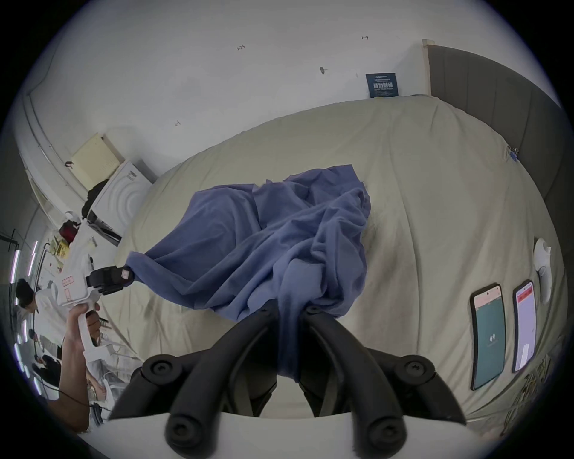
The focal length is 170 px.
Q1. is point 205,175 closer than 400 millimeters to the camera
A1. no

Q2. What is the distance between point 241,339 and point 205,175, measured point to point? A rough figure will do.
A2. The Euclidean distance from point 241,339 to point 205,175 measures 730 millimeters.

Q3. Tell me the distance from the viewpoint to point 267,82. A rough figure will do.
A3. Point 267,82 has a depth from the camera of 679 millimeters.

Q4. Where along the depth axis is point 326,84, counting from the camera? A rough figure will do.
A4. Point 326,84 has a depth from the camera of 665 millimeters.

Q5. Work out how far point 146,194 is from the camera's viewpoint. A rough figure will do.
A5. Seen from the camera, point 146,194 lies at a depth of 1022 millimeters.

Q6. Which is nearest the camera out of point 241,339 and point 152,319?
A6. Of point 152,319 and point 241,339, the one nearer the lens is point 241,339.

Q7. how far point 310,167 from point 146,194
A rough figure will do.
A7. Point 146,194 lies at a distance from point 310,167 of about 1320 millimeters.

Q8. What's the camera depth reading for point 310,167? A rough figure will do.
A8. The distance between the lens and point 310,167 is 413 millimeters.

